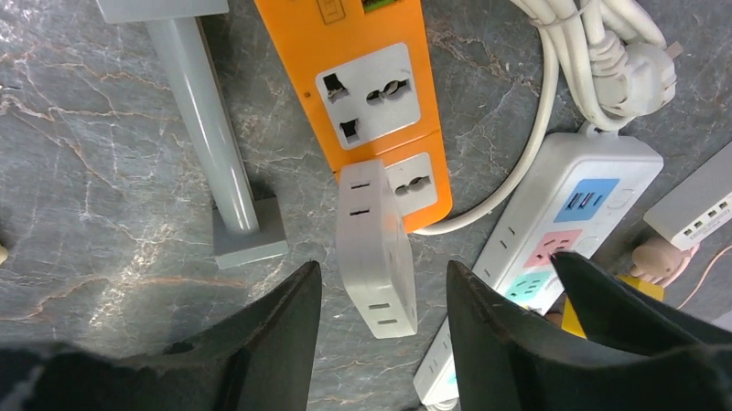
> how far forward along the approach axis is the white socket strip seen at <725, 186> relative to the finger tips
About 5 inches.
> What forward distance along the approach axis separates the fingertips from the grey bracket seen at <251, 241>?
About 1 inch.
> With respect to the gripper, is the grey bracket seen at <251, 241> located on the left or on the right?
Left.
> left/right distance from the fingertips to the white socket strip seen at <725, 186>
Right: 10 inches.
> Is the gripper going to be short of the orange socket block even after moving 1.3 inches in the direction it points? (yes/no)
Yes.
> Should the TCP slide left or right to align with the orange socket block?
Left.
